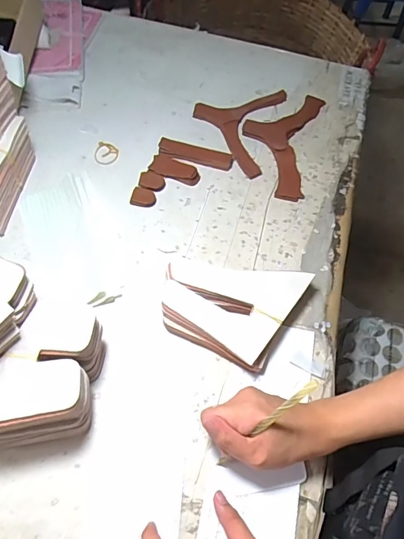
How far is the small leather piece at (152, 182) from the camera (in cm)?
63.8
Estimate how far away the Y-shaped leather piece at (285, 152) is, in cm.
70.2
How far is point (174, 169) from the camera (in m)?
0.645
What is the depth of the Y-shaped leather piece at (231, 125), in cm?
71.9
